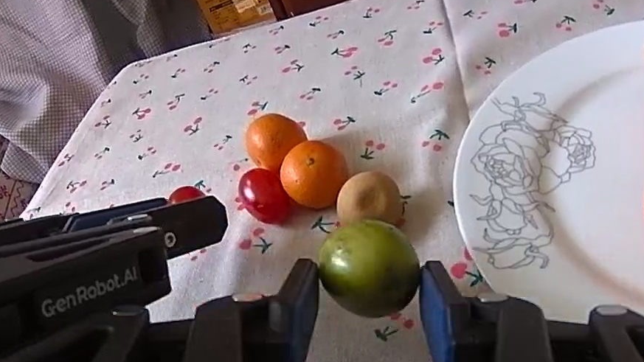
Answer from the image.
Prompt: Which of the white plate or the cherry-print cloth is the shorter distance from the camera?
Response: The white plate.

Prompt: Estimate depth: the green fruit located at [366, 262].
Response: 5.3 inches.

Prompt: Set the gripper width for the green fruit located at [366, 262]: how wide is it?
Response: 1.0 inches.

